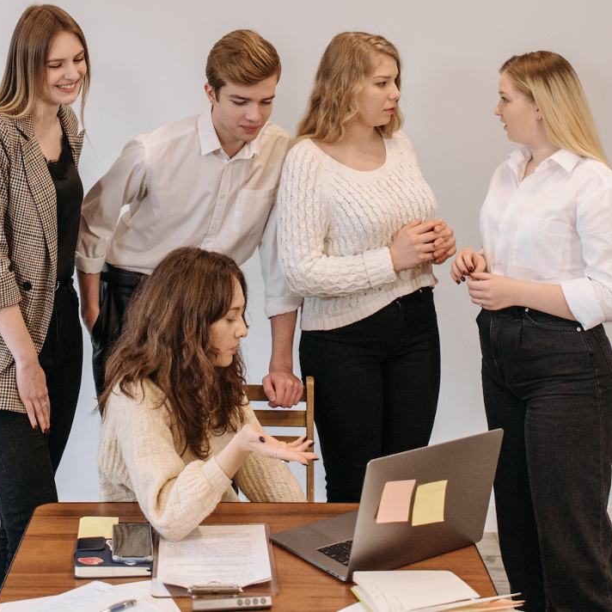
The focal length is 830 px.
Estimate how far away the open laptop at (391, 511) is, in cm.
136.2
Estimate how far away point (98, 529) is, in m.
1.488
